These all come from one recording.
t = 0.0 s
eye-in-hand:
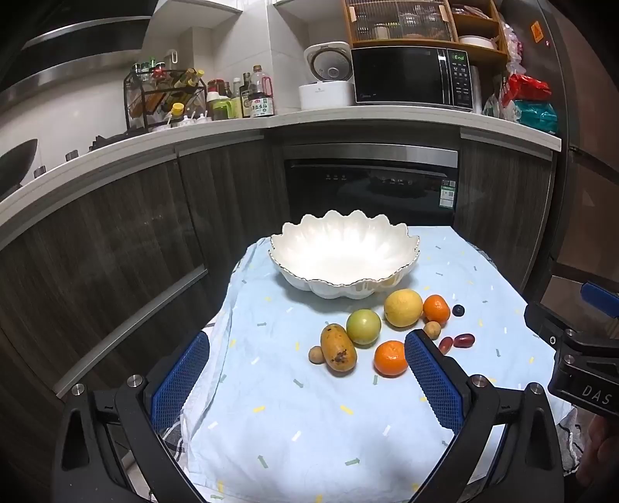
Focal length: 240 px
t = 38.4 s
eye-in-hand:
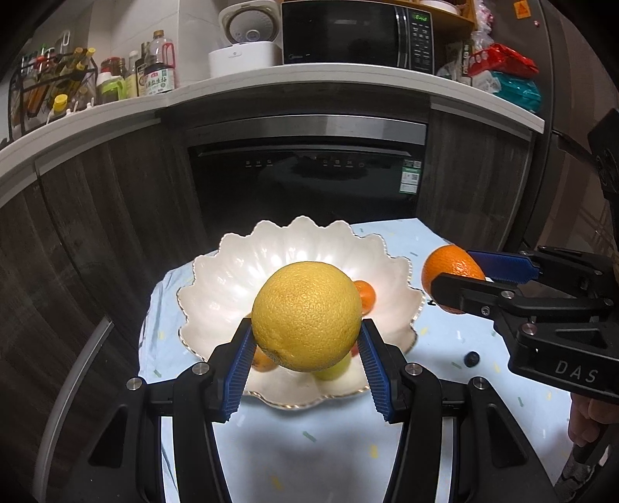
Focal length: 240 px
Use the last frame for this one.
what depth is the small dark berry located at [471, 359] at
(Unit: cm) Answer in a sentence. Relative to the camera, the small dark berry located at [471, 359] sits at a depth of 22.2 cm.
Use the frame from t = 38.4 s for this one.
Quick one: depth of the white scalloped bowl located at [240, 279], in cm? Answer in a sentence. The depth at the white scalloped bowl located at [240, 279] is 32.5 cm.
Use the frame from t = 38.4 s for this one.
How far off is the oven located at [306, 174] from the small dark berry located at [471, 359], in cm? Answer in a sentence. From the small dark berry located at [471, 359] to the oven located at [306, 174] it is 48.9 cm.
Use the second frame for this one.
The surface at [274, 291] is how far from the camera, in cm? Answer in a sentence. The surface at [274, 291] sits 9.9 cm from the camera.
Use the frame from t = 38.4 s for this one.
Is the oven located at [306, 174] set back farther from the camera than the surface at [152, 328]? Yes.
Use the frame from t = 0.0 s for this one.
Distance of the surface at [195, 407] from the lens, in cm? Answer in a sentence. The estimated depth of the surface at [195, 407] from the camera is 22.3 cm.
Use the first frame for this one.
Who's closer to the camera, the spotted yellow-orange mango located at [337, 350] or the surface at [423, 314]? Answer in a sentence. Comparing how far the spotted yellow-orange mango located at [337, 350] and the surface at [423, 314] are from the camera, the nearer is the spotted yellow-orange mango located at [337, 350].
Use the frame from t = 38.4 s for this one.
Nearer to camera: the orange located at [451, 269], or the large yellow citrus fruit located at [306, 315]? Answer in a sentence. Weighing the orange located at [451, 269] against the large yellow citrus fruit located at [306, 315] for camera distance, the nearer is the large yellow citrus fruit.
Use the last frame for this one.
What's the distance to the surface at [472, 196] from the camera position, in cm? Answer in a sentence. The z-distance from the camera to the surface at [472, 196] is 47.8 cm.
